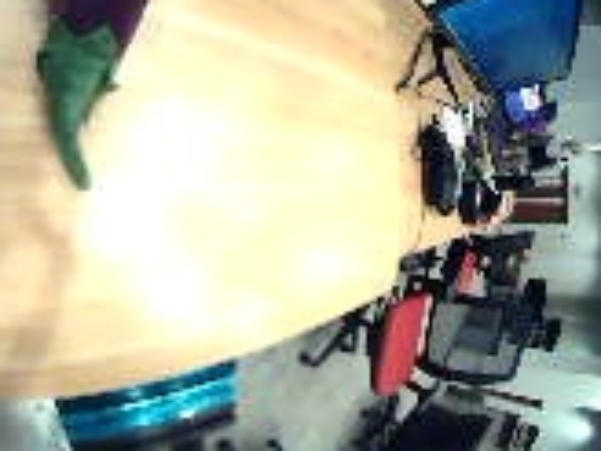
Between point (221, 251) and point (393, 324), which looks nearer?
point (221, 251)

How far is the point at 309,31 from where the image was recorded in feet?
0.98

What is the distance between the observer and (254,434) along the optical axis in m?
1.30

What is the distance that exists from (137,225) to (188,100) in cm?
11.2

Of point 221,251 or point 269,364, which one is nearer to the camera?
point 221,251

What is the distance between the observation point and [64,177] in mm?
143

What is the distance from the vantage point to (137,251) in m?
0.19

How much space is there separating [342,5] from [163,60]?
1.054 ft

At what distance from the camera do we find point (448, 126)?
0.83m

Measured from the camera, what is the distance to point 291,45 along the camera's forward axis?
0.28 metres

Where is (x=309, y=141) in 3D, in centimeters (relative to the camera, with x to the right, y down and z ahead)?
(1.2, -9.5, 30.9)

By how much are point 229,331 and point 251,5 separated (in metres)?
0.34

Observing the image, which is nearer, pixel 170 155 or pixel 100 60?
pixel 100 60

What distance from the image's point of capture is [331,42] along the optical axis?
1.083 ft

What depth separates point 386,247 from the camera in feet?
1.49

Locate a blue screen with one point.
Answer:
(518, 20)

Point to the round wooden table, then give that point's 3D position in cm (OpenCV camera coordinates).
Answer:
[262, 185], at (-3.7, -3.8, 26.6)

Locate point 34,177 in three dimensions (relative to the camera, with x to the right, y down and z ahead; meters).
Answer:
(-0.174, -0.026, 0.128)

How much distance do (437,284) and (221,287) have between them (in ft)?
4.16
